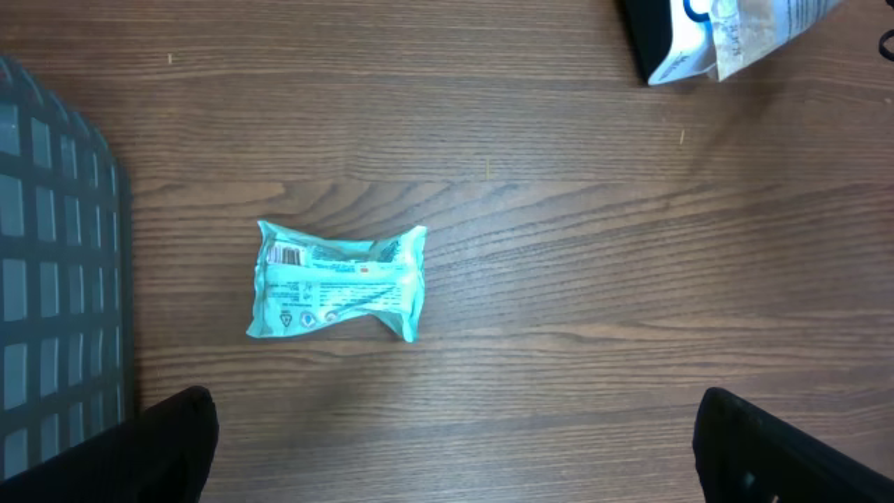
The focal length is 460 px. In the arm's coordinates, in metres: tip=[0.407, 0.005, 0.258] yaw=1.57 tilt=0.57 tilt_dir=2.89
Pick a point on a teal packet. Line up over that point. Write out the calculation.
Teal packet: pixel (327, 281)
Where the gripper would land: (395, 331)
Gap right in the image: about -0.048 m
Gap up in the image: about 0.035 m
Image right, in the arm's axes = (cos(yaw), sin(yaw)) = (cos(1.57), sin(1.57)) = (0.001, 1.000)
Image up, in the arm's axes = (-sin(yaw), cos(yaw)) = (-1.000, 0.001)
Move = gap right * image right + gap up * image up = -0.048 * (0.001, 1.000) + 0.035 * (-1.000, 0.001) = (-0.035, -0.048) m
Target = tip + move = (0.407, 0.005) + (-0.035, -0.048) = (0.372, -0.043) m
Distance to move = sqrt((-0.035)^2 + (-0.048)^2) = 0.059 m
Lined up before the move (within 0.02 m)? 0.059 >= 0.02, so no
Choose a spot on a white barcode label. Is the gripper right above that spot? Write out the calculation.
White barcode label: pixel (284, 253)
Where the gripper would land: (395, 331)
Gap right in the image: about -0.079 m
Gap up in the image: about 0.055 m
Image right, in the arm's axes = (cos(yaw), sin(yaw)) = (cos(1.57), sin(1.57)) = (0.001, 1.000)
Image up, in the arm's axes = (-sin(yaw), cos(yaw)) = (-1.000, 0.001)
Move = gap right * image right + gap up * image up = -0.079 * (0.001, 1.000) + 0.055 * (-1.000, 0.001) = (-0.055, -0.079) m
Target = tip + move = (0.407, 0.005) + (-0.055, -0.079) = (0.352, -0.074) m
Distance to move = sqrt((-0.055)^2 + (-0.079)^2) = 0.096 m
Lined up (within 0.02 m)? 0.096 >= 0.02, so no
